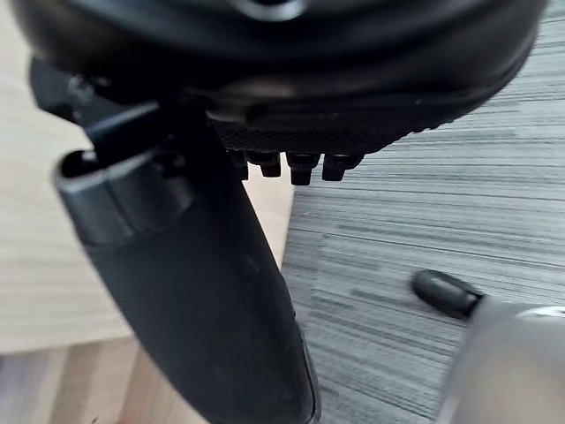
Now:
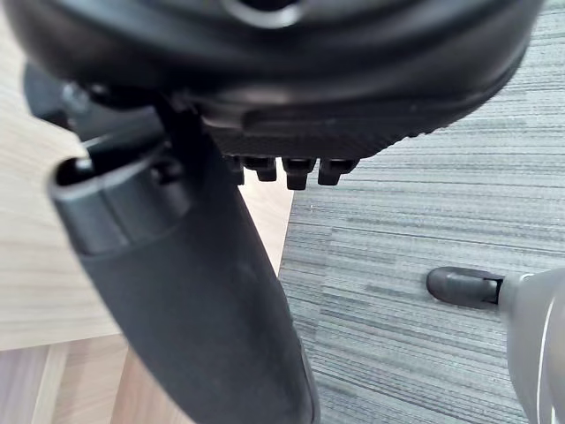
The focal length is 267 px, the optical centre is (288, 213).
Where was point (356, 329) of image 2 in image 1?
[341, 330]
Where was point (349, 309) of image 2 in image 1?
[336, 312]
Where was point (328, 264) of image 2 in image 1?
[319, 268]
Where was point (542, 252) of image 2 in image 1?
[523, 263]
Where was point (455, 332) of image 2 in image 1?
[433, 337]
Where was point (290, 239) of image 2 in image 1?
[285, 244]
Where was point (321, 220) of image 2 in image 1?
[314, 226]
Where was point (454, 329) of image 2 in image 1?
[432, 334]
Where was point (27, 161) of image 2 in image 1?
[36, 184]
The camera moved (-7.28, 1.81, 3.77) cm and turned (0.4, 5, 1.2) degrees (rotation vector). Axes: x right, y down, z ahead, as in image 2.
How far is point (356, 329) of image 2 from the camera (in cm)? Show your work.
Same point in image 1: (341, 330)
Lens distortion: small
With the camera's turn undone = (341, 330) rotated by (-0.4, -5, -1.2) degrees = (320, 330)
Disparity in x = 320 - 356 = -36 px
Pixels from centre = 320 - 288 = 32 px
Depth = (focal length × move right - pixels from centre × move ahead) / disparity = (267 × (-7.28) - 32 × 3.77) / (-36) = (-1943.76 - 120.64) / (-36) = -2064.4 / (-36) = 57.3 cm
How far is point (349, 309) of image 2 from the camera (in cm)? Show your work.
Same point in image 1: (336, 312)
Lens distortion: small
With the camera's turn undone = (336, 312) rotated by (-0.4, -5, -1.2) degrees = (314, 312)
Disparity in x = 314 - 349 = -35 px
Pixels from centre = 314 - 288 = 26 px
Depth = (focal length × move right - pixels from centre × move ahead) / disparity = (267 × (-7.28) - 26 × 3.77) / (-35) = (-1943.76 - 98.02) / (-35) = -2041.78 / (-35) = 58.3 cm
